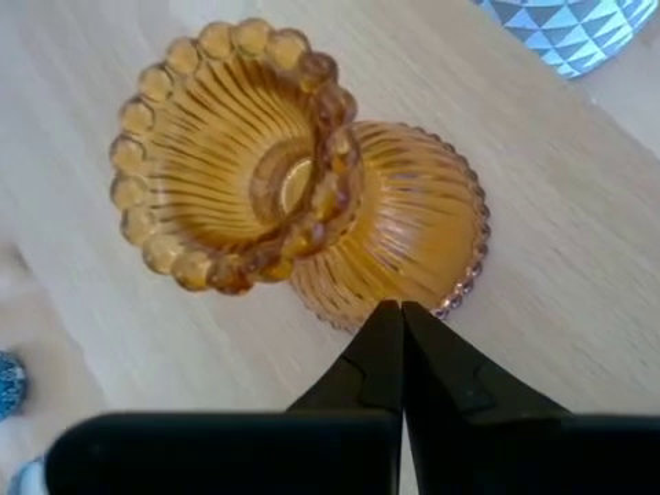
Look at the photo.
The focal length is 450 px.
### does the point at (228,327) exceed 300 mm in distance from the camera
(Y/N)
N.

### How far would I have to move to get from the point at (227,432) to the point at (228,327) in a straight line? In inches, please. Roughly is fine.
5 in.

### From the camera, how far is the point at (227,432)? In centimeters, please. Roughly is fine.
4 cm.

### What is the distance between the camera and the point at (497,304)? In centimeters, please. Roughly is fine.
13 cm.

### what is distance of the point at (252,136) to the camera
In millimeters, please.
109 mm.

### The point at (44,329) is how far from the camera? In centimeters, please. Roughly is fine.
39 cm.

